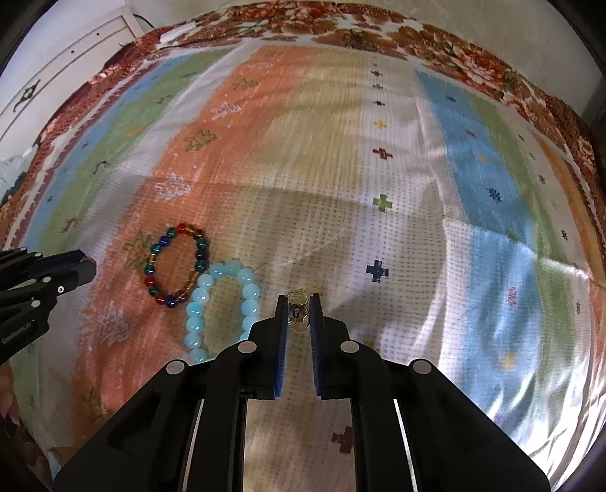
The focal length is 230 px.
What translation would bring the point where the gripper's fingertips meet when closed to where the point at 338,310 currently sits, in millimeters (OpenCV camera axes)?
(22, 3, 14)

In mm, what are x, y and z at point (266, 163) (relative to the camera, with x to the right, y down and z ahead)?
(-32, -76, 198)

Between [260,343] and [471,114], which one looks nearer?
[260,343]

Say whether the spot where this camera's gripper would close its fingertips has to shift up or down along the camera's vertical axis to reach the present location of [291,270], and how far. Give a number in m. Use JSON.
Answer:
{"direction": "up", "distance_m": 0.022}

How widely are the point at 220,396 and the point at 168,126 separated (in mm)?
309

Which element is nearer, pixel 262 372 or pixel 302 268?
pixel 262 372

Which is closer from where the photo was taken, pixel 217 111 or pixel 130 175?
pixel 130 175

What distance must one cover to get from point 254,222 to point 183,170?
10.3 centimetres

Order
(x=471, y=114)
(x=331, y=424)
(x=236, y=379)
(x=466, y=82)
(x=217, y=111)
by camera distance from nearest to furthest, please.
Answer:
(x=236, y=379), (x=331, y=424), (x=217, y=111), (x=471, y=114), (x=466, y=82)

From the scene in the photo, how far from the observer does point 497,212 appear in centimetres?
17.6

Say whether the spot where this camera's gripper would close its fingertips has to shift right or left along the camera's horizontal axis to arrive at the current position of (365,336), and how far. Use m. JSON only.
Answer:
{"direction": "right", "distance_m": 0.038}

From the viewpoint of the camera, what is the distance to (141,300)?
0.14m

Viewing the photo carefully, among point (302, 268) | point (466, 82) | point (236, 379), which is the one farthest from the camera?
point (466, 82)

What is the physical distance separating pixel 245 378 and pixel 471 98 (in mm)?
559

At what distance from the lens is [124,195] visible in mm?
186

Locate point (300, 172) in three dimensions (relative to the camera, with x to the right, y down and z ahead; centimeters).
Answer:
(-0.1, -6.4, 19.1)

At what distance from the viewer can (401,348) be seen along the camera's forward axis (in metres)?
0.13

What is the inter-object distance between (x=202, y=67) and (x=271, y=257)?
42.4cm

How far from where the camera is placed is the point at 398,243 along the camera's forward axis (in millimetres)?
162

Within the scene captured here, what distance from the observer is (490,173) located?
20.3 cm

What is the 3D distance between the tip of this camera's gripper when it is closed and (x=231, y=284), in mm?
56

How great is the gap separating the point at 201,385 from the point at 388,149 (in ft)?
0.77

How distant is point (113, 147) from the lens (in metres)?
0.22

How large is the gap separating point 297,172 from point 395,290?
4.82 inches

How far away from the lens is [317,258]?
15.9 cm

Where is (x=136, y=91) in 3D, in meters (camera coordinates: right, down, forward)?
(-0.342, -0.322, 0.304)

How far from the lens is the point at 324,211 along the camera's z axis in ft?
0.57
